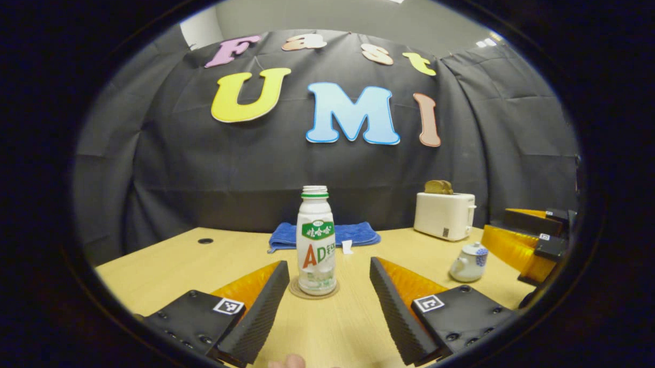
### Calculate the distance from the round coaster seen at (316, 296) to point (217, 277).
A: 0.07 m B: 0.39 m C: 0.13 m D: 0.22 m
D

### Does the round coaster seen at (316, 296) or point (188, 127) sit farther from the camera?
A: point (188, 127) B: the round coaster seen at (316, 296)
A

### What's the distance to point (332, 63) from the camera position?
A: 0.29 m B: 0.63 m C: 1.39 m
B

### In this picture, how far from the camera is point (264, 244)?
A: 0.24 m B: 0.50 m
B

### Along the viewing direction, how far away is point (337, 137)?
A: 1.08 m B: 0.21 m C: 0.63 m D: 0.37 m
C

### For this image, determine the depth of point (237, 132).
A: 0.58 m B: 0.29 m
A

